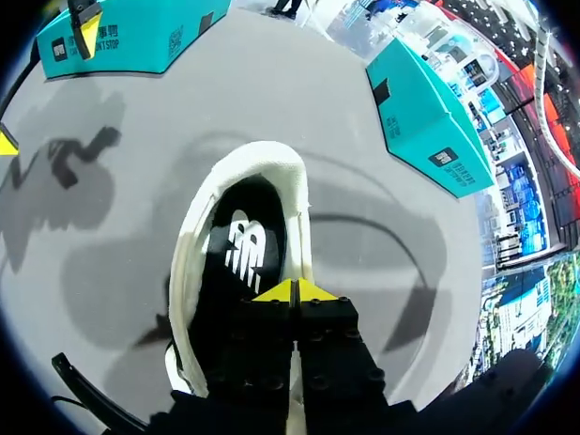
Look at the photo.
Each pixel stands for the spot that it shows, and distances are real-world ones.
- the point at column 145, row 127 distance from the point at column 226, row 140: 10.4 cm
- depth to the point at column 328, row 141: 26.6 cm
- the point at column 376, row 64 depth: 35.0 cm
